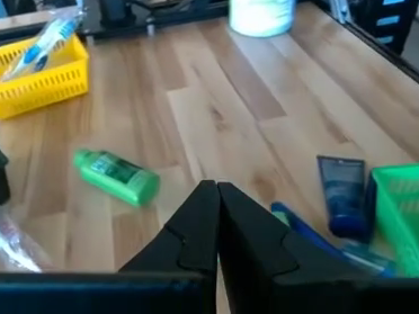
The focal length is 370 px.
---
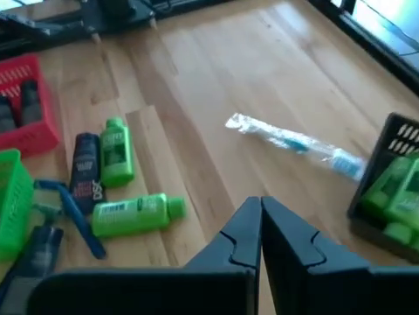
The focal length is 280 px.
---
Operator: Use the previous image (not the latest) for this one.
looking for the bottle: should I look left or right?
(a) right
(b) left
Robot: b
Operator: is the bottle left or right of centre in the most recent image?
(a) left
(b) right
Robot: a
